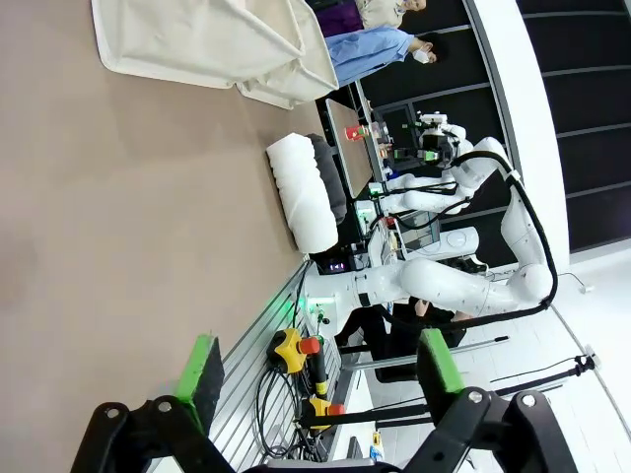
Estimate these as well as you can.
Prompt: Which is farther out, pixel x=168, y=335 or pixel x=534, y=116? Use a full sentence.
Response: Of pixel x=168, y=335 and pixel x=534, y=116, the camera is farther from pixel x=534, y=116.

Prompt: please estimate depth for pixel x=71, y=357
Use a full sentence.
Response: From the look of it, pixel x=71, y=357 is 0.201 metres from the camera.

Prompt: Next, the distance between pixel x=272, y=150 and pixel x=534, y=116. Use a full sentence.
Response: Between pixel x=272, y=150 and pixel x=534, y=116, the distance is 4.354 metres.

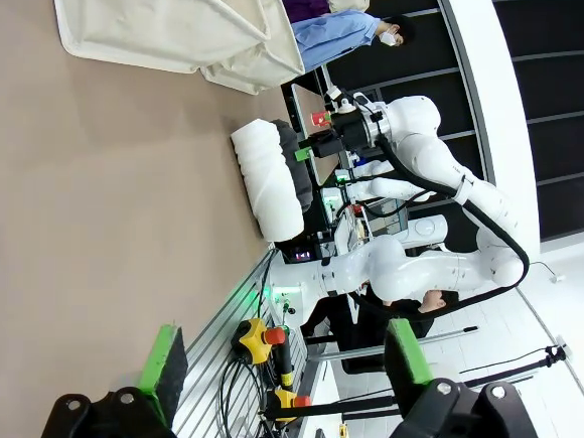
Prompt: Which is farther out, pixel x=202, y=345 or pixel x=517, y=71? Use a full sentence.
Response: Of pixel x=202, y=345 and pixel x=517, y=71, the camera is farther from pixel x=517, y=71.

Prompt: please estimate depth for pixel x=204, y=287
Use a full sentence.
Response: From the look of it, pixel x=204, y=287 is 0.440 metres from the camera.

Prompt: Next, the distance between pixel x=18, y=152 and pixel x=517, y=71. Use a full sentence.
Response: Between pixel x=18, y=152 and pixel x=517, y=71, the distance is 4.950 metres.

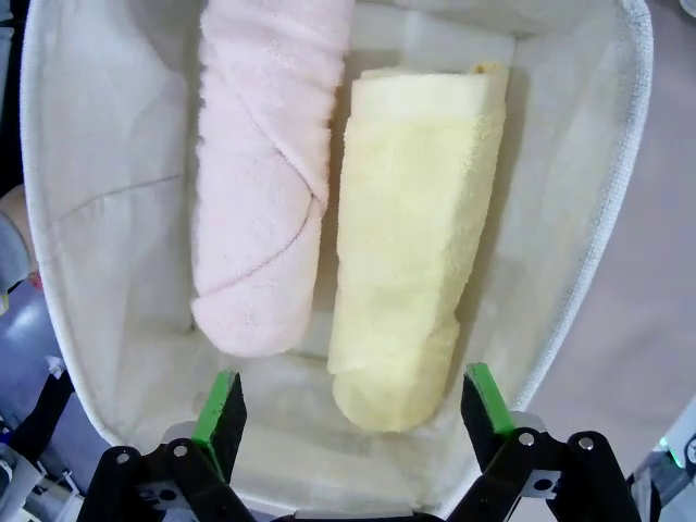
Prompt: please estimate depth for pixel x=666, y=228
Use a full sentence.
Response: From the look of it, pixel x=666, y=228 is 0.231 metres from the camera.

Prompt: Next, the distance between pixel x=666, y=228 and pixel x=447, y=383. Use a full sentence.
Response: Between pixel x=666, y=228 and pixel x=447, y=383, the distance is 0.208 metres.

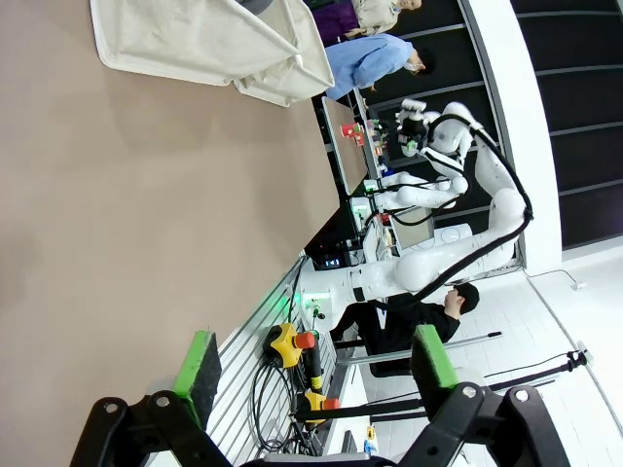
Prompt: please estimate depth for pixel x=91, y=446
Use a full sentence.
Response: From the look of it, pixel x=91, y=446 is 0.070 metres from the camera.

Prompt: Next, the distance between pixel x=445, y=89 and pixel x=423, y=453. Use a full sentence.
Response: Between pixel x=445, y=89 and pixel x=423, y=453, the distance is 4.813 metres.

